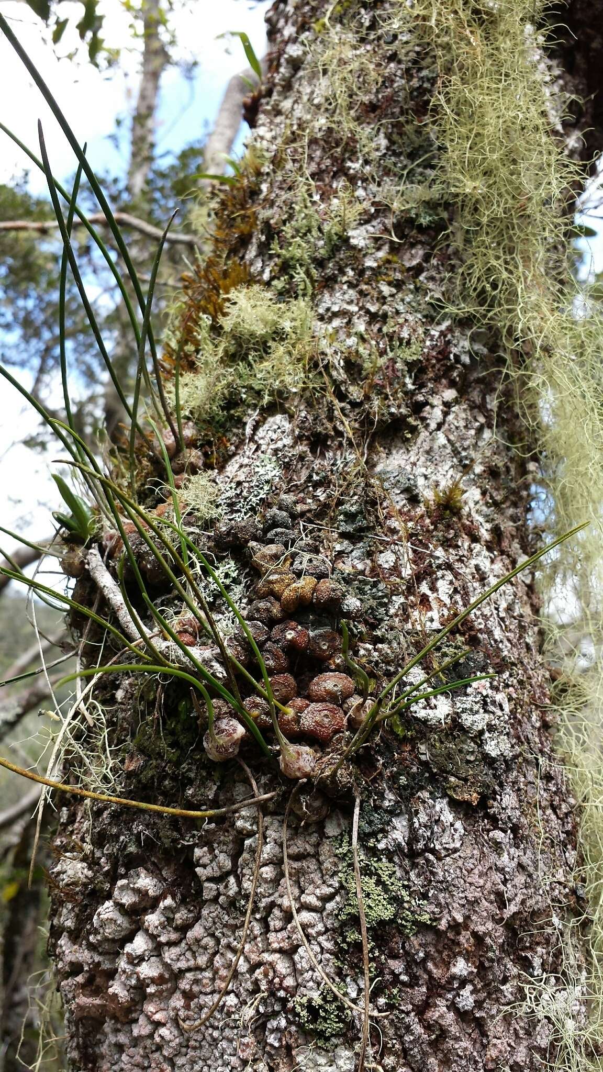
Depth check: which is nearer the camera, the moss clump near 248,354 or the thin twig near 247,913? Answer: The thin twig.
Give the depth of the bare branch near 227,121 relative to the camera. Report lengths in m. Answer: Around 0.797 metres.
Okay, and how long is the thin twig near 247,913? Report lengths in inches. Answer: Around 3.1 inches.
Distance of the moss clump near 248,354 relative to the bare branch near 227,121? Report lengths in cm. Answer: Around 56.2 centimetres.
